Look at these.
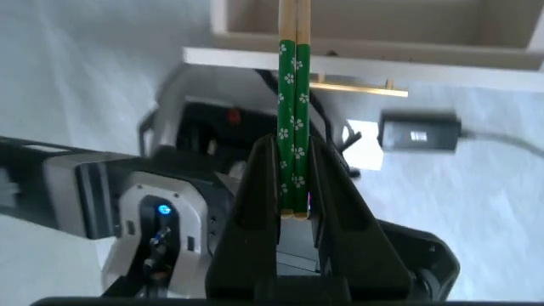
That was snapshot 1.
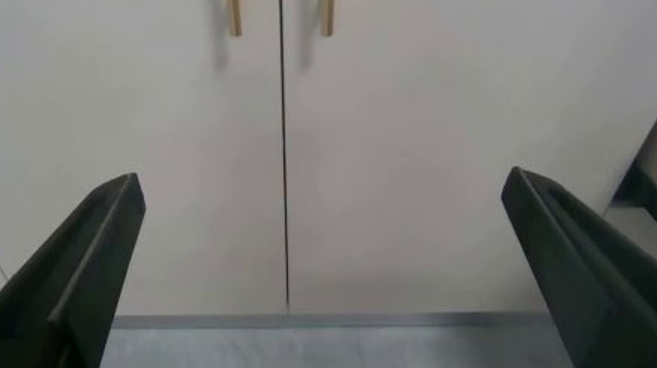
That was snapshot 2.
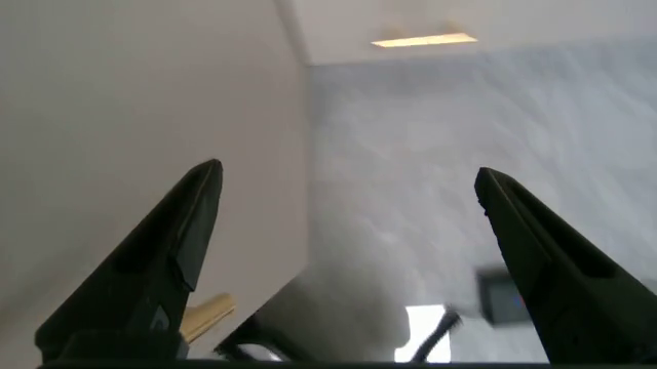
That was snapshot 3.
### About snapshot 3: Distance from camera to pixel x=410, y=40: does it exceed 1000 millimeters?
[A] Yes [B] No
[B] No

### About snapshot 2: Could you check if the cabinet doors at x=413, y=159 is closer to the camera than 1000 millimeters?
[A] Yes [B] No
[A] Yes

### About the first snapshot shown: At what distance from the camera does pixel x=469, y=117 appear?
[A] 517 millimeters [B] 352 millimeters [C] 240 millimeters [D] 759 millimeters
[D] 759 millimeters

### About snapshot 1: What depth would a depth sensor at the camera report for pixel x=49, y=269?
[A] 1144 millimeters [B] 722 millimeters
[A] 1144 millimeters

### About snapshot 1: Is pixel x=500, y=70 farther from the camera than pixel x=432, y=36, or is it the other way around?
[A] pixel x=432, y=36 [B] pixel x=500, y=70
[A] pixel x=432, y=36

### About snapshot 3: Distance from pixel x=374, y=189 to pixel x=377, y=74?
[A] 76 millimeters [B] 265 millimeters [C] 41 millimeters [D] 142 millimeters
[B] 265 millimeters

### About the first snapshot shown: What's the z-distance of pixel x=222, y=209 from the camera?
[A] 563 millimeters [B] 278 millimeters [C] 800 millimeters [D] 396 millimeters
[D] 396 millimeters

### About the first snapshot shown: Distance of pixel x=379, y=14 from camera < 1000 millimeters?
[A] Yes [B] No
[A] Yes

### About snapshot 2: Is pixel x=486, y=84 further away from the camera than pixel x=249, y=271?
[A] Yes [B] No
[B] No

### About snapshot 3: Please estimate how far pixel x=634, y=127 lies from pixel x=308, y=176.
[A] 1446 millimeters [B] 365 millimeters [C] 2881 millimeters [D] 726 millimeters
[D] 726 millimeters

